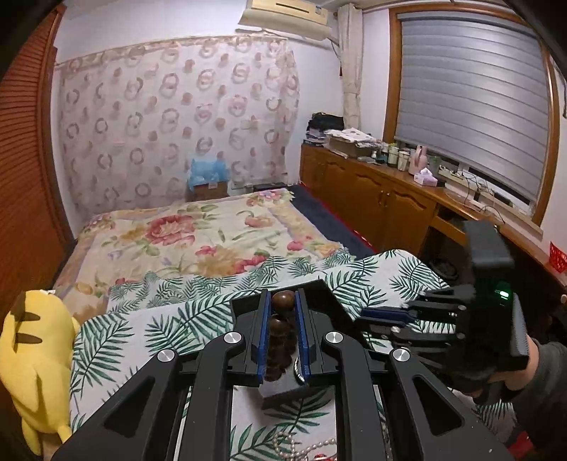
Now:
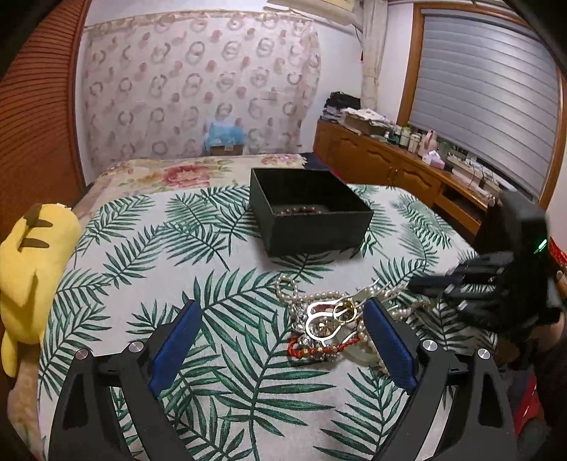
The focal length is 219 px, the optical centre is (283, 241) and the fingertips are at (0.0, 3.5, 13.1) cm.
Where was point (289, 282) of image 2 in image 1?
[286, 436]
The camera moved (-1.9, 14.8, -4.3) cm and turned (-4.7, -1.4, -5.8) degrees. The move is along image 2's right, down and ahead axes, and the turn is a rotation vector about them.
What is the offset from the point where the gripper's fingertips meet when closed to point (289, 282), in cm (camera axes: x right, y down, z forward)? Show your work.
In image 1: (286, 436)
Lens distortion: too large to triangulate
Estimated depth ≈ 22.0 cm
Right of the camera = (x - centre x) × depth / focal length = (289 - 283) × 22.0 / 219 = 0.6 cm
Down from the camera = (y - centre y) × depth / focal length = (282 - 241) × 22.0 / 219 = 4.1 cm
From the fingertips = (right, down, depth) - fingertips = (0.6, 4.1, 22.0) - (0.0, 3.5, 13.1) = (0.6, 0.6, 8.9) cm
Would closing now pinch that exact spot? no
